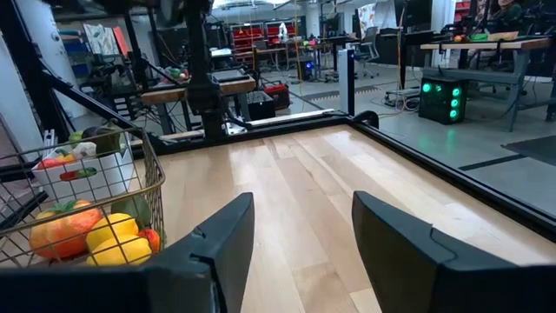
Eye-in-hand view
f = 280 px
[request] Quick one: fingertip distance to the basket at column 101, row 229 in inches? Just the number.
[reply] 12.6
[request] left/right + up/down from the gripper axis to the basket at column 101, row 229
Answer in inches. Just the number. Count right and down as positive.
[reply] -8.7, 5.5
